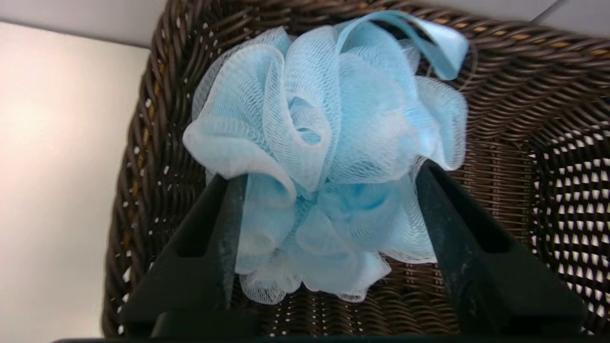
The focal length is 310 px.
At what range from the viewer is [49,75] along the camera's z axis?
0.260 meters

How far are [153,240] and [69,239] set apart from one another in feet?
0.505

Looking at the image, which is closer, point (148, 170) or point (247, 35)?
point (148, 170)

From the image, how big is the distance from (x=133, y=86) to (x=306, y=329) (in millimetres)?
237

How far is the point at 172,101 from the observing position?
0.147 m

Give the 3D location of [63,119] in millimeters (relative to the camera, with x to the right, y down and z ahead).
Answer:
(-202, -45, 254)

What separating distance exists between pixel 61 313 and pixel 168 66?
214 mm

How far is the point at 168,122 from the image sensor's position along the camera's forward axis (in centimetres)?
14.6

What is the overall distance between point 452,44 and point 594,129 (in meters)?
0.134

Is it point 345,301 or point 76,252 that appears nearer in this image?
point 345,301

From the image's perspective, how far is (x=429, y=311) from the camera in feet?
0.704

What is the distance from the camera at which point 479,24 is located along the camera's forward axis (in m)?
0.163

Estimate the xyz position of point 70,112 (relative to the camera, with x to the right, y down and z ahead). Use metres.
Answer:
(-0.196, -0.051, 0.255)

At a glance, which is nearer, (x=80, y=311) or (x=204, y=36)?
(x=204, y=36)

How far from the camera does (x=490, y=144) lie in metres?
0.256

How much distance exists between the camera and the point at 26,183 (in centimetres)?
24.4

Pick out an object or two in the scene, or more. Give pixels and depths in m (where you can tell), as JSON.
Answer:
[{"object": "puff", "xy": [329, 143]}, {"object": "weave", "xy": [524, 118], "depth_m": 0.226}]

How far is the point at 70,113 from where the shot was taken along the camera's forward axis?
10.04 inches
